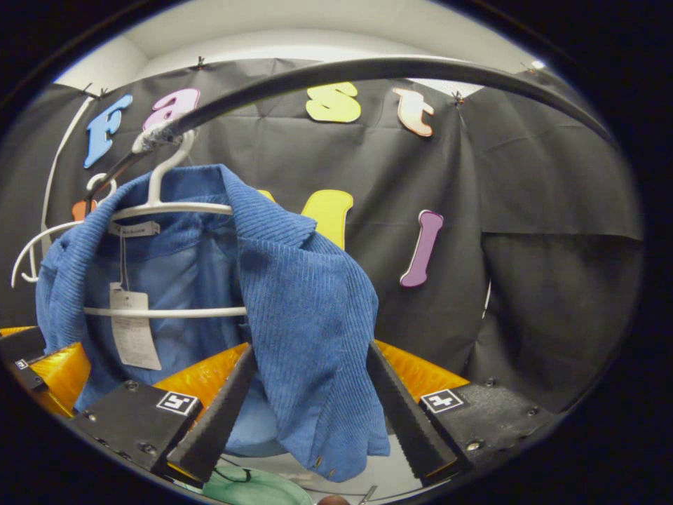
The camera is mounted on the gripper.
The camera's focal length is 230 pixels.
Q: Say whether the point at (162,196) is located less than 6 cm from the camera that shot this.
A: no
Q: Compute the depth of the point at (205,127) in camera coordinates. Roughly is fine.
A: 50 cm
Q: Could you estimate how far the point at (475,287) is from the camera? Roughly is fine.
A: 81 cm
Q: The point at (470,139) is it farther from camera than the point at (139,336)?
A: yes
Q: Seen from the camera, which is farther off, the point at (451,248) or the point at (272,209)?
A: the point at (451,248)
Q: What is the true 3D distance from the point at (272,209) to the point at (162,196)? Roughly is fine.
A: 9 cm
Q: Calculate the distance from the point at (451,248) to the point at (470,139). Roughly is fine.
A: 60 cm
